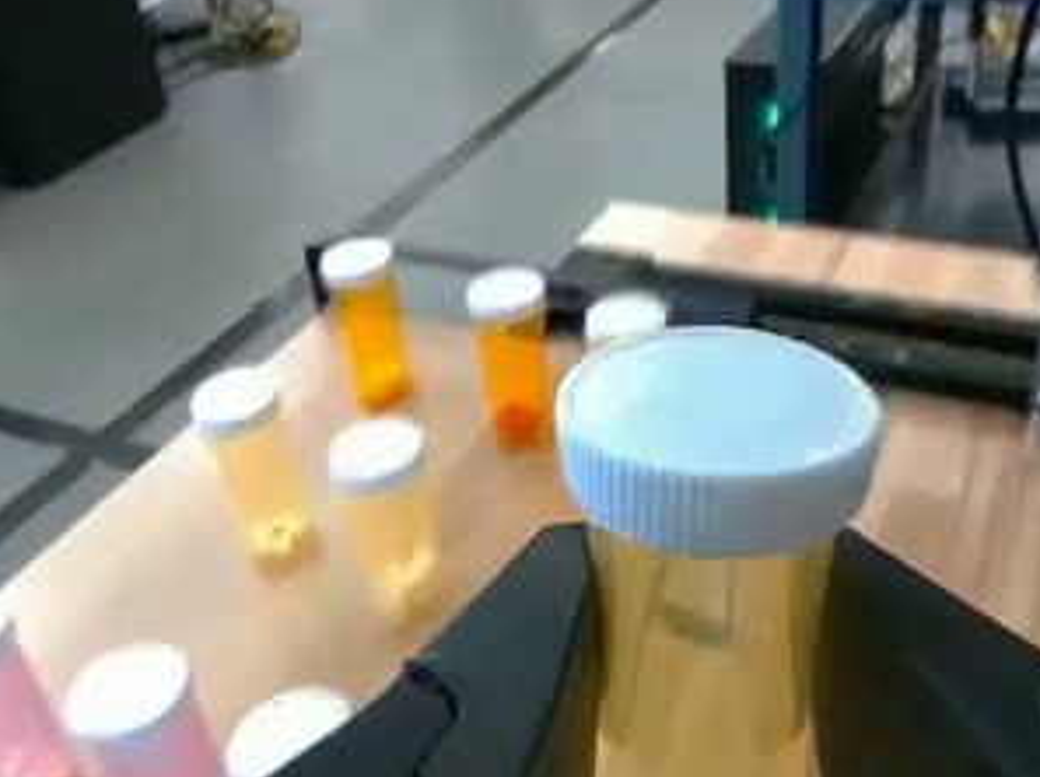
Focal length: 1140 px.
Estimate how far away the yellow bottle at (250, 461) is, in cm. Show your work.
True size ≈ 6.6 cm
Edges: (228, 373), (277, 567)
Apparent size = √((277 - 228)² + (567 - 373)²) = 200 px
Distance from the camera = focal length · true size / apparent size = 1140 · 6.6 / 200 = 37.6 cm
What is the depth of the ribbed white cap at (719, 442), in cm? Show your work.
True size ≈ 2.6 cm
Edges: (558, 442), (877, 442)
Apparent size = 877 - 558 = 319 px
Distance from the camera = focal length · true size / apparent size = 1140 · 2.6 / 319 = 9.3 cm
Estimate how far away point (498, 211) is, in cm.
276.5
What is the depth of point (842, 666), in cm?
9.0
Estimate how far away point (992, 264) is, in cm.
78.3
